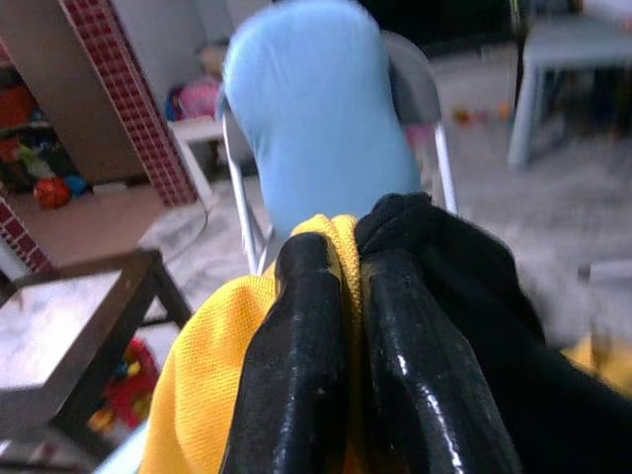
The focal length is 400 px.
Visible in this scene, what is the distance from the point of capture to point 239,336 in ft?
0.321

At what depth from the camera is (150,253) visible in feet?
2.953

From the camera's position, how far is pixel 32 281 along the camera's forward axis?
0.925 m

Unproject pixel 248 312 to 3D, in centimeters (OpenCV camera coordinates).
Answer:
(-1.8, 1.8, 10.1)

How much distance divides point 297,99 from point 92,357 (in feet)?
1.904

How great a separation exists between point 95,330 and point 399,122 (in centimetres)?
68.8

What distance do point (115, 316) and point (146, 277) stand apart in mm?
117

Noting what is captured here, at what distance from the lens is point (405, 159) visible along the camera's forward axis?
741 mm

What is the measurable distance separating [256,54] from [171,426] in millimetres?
743

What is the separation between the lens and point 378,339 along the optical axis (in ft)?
0.213

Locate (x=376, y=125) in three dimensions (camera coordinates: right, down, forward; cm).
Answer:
(10.6, -21.5, 73.0)

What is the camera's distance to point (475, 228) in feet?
0.402

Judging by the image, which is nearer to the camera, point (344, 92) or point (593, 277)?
point (344, 92)

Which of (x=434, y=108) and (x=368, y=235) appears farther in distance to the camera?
(x=434, y=108)

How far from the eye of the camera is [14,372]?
2.255 feet

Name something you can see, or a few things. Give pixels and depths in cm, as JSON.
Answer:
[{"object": "yellow shirt", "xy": [212, 366], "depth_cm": 9.3}]

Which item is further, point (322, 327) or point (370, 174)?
point (370, 174)

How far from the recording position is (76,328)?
748mm
